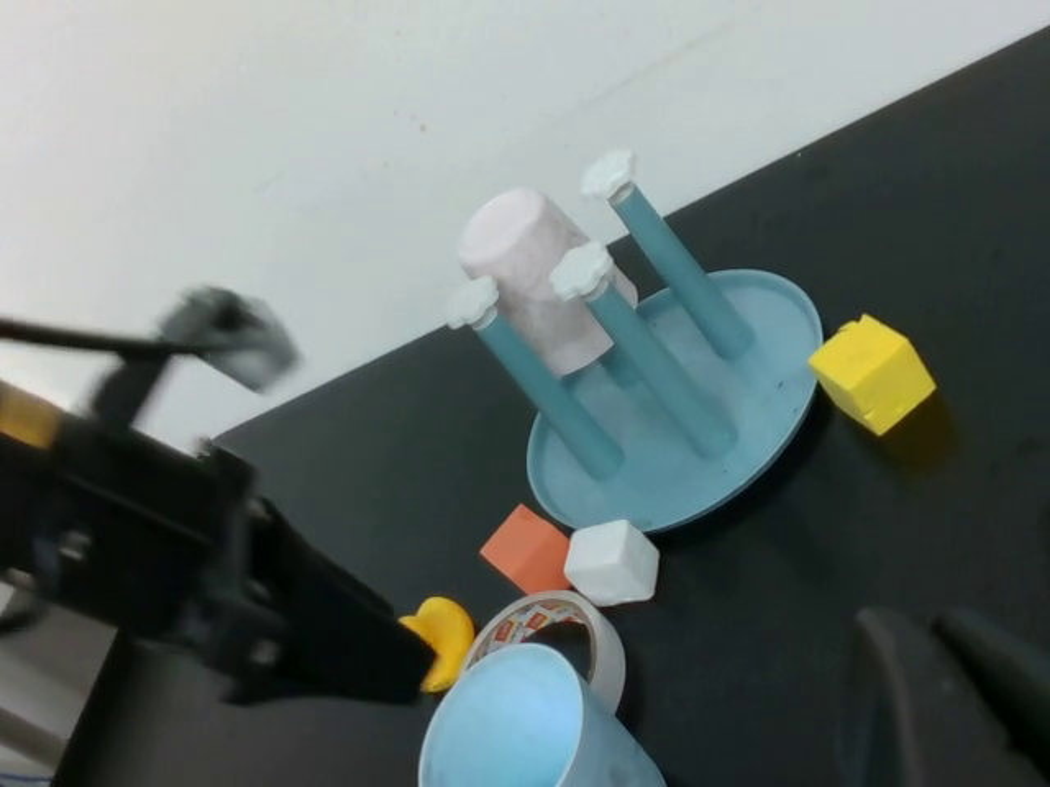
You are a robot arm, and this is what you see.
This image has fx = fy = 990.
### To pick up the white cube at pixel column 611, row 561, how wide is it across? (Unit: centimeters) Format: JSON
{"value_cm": 3.8}

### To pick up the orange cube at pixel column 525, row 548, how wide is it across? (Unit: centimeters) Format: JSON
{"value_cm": 4.1}

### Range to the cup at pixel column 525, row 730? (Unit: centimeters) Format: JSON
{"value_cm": 33.5}

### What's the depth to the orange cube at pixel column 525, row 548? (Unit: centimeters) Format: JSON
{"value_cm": 42.7}

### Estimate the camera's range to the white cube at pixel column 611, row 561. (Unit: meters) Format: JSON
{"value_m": 0.387}

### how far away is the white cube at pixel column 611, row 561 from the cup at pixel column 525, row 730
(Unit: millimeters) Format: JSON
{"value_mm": 79}

